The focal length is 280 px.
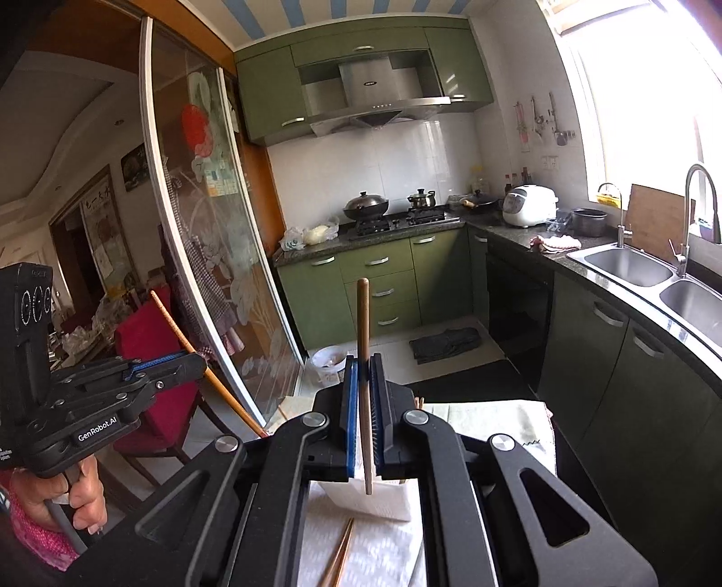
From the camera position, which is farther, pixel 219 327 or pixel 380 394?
pixel 219 327

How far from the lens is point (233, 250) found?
126.2cm

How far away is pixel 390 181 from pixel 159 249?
2284 mm

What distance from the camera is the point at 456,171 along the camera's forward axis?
204.0 cm

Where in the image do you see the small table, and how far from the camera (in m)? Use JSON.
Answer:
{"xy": [497, 425], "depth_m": 0.443}

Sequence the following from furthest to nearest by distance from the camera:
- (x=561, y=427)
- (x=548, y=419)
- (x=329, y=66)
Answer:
(x=329, y=66), (x=561, y=427), (x=548, y=419)

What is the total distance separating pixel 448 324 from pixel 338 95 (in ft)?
6.494

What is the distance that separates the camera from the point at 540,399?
1.079 m

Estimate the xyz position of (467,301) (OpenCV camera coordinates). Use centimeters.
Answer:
(78.5, 2.6, 190.9)

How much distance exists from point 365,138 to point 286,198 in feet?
2.614

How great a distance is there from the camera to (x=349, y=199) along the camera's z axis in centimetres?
211.5

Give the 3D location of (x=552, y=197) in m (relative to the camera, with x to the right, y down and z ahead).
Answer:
(1.062, -0.553, 1.183)

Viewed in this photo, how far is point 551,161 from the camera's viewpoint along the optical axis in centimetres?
124.1

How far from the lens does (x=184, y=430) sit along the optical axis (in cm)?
100.3

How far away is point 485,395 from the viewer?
4.363ft

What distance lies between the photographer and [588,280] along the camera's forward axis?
66.5cm

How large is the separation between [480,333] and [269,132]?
2.000 metres

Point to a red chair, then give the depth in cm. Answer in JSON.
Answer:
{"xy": [144, 333], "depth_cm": 83.6}

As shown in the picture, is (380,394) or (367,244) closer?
(380,394)
